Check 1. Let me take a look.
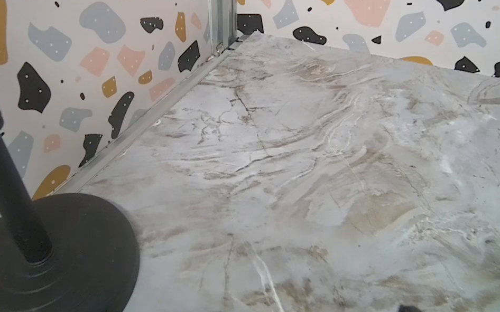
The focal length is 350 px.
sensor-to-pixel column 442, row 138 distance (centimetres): 34.8
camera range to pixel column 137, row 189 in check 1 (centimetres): 28.5
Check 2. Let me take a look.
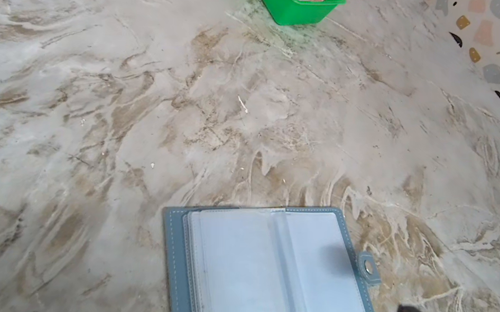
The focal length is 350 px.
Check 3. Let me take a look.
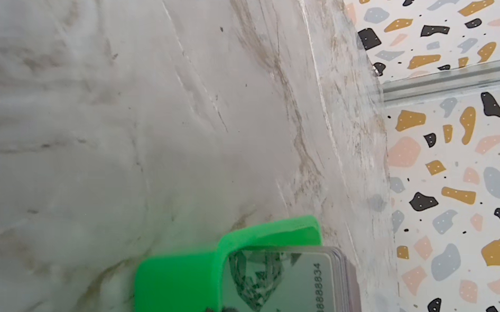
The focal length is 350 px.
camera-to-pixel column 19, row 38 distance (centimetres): 9.3
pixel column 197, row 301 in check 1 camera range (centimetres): 22.1
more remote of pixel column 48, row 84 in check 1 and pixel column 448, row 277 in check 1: pixel column 48, row 84 in check 1
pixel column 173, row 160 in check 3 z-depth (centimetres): 14.8
